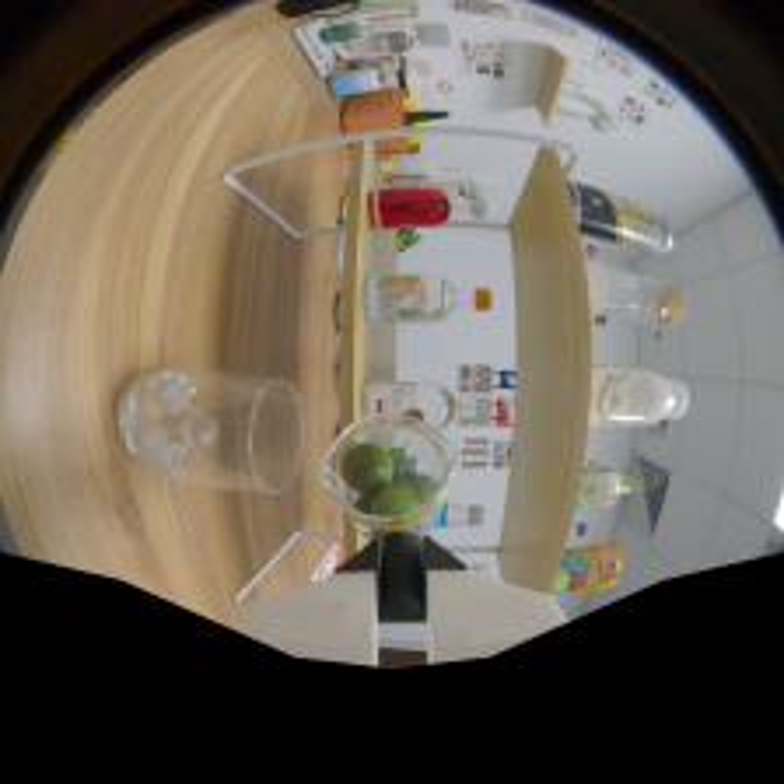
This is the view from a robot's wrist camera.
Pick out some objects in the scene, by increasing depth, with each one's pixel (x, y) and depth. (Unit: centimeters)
- clear drinking glass: [201, 428]; 12.8 cm
- white bottle: [621, 397]; 19.4 cm
- clear glass bottle: [600, 488]; 20.8 cm
- orange container: [589, 568]; 20.9 cm
- clear glass bottle: [386, 299]; 22.0 cm
- red bottle: [390, 208]; 22.1 cm
- clear glass bottle: [425, 400]; 22.2 cm

